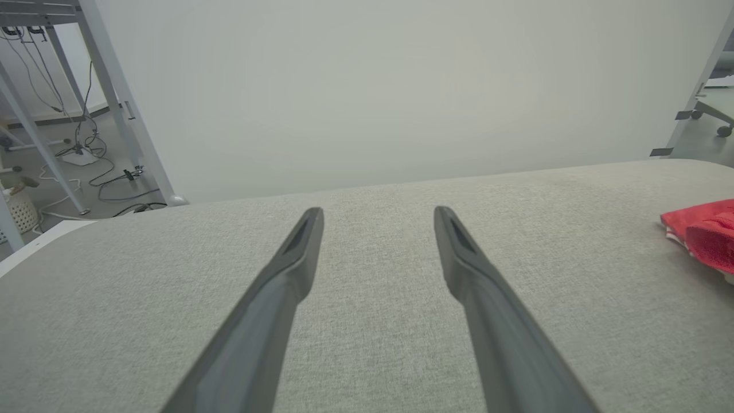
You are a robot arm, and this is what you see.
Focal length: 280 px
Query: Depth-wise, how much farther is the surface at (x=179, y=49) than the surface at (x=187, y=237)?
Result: 6.7 inches
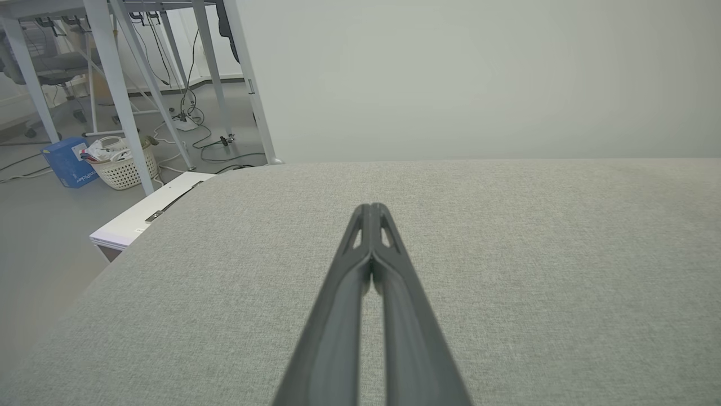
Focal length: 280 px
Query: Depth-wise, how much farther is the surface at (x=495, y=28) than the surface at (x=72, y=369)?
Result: 12.3 inches
